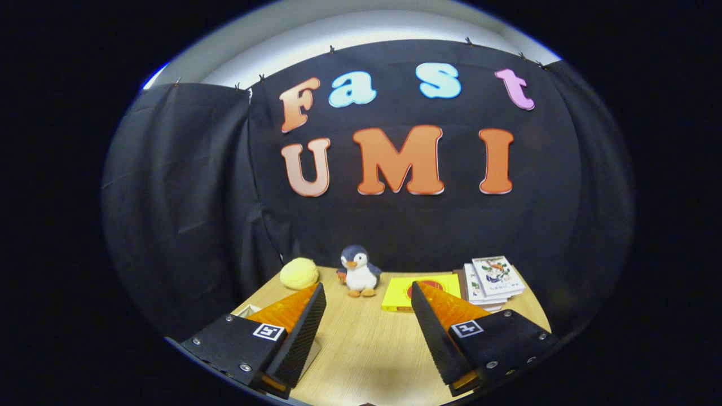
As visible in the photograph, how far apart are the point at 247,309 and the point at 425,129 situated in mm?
908

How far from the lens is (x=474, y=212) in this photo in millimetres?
652

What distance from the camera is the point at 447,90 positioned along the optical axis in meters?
0.525

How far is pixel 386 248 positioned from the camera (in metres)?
0.841

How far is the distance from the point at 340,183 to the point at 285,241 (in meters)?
0.645

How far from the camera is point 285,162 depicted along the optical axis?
2.975 ft

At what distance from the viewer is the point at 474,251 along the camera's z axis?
0.692 meters

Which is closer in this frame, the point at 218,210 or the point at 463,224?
the point at 463,224

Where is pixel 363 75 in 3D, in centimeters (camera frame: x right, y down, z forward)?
(-1.4, -68.4, 60.4)

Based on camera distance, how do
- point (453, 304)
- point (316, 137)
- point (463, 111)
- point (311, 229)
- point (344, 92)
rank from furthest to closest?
1. point (311, 229)
2. point (316, 137)
3. point (344, 92)
4. point (463, 111)
5. point (453, 304)

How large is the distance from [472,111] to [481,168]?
0.859 feet

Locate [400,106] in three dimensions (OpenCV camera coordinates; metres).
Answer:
(0.133, -0.474, 0.617)

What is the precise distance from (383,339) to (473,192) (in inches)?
26.17

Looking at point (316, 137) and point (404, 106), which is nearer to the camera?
point (404, 106)

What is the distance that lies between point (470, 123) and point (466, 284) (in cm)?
68.2

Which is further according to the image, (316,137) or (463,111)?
(316,137)

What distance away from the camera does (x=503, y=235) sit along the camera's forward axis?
0.629 meters

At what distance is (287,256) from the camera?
46.06 inches

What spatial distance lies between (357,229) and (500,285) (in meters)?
0.663

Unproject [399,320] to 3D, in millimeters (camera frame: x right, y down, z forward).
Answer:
(104, 395, 481)

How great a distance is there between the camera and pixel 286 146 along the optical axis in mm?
867

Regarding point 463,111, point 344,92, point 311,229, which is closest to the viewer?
point 463,111

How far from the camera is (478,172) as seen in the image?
1.981 ft
